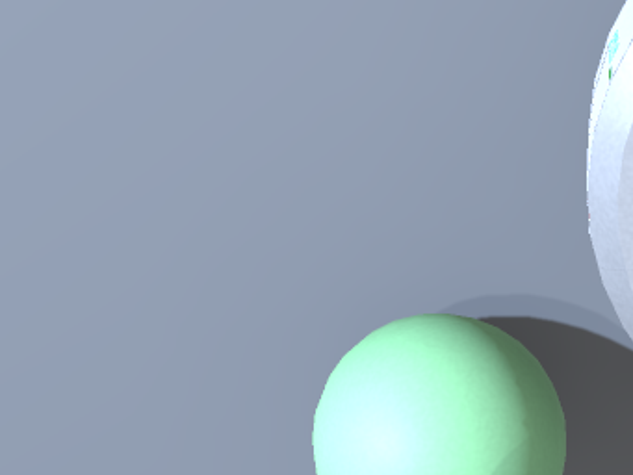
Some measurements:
Tell me which of point (x=266, y=433) and the ball at (x=439, y=440) is more distant from the lens.
A) the ball at (x=439, y=440)
B) point (x=266, y=433)
-> B
Please tell me the depth of point (x=136, y=171) as seen from the camera.
A) 116cm
B) 40cm
C) 24cm
D) 68cm
-> C
What depth would a depth sensor at the camera report for point (x=615, y=19)?
A) 37cm
B) 21cm
C) 12cm
-> B
Estimate the camera's range to point (x=457, y=312).
A) 113cm
B) 24cm
C) 52cm
-> B
